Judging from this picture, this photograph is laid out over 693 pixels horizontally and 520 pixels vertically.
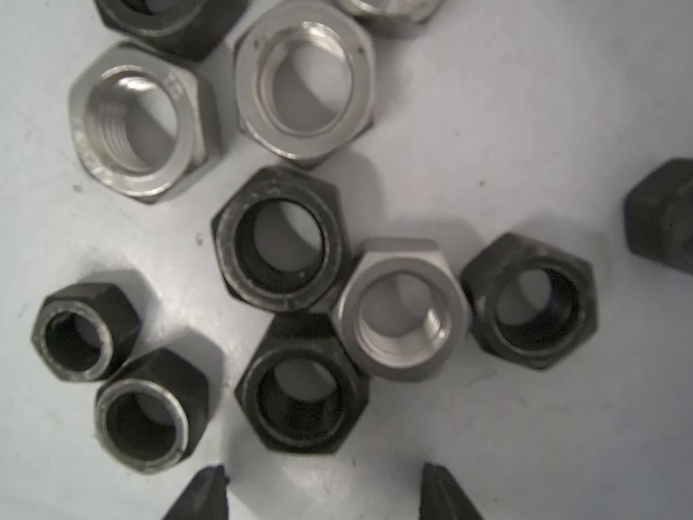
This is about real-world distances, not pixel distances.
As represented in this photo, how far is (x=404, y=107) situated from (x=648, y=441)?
83 mm

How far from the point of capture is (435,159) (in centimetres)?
8.2

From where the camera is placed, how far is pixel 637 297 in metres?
0.087

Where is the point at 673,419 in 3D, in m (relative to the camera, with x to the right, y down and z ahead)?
(0.067, 0.031, 0.092)

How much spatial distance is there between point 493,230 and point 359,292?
30 mm

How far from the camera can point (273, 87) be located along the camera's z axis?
79mm

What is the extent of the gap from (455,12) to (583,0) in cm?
2.2

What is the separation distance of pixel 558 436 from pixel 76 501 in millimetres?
112

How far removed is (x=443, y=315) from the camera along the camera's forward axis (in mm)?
79

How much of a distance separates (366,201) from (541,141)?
3.4cm

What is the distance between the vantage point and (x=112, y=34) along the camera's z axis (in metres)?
0.079

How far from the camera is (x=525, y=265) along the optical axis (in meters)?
0.075

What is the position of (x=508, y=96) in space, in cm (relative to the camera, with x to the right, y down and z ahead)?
(3.0, -2.8, 7.9)

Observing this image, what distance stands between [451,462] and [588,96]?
0.243 ft

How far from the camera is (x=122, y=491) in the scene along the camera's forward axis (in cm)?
10.0

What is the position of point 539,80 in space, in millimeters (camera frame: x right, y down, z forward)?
(35, -31, 78)

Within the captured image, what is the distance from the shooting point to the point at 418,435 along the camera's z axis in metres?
0.094

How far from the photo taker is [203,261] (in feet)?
0.289
